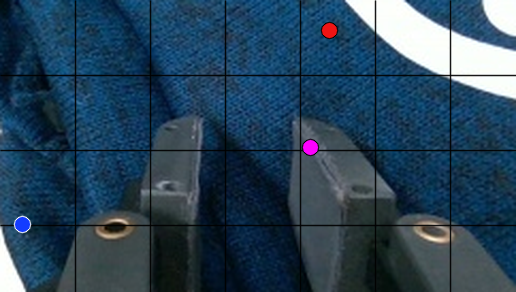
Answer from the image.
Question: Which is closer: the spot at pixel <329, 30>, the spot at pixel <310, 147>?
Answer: The spot at pixel <310, 147>.

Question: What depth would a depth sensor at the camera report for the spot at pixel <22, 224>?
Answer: 0.099 m.

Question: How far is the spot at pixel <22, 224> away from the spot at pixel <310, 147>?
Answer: 0.066 m.

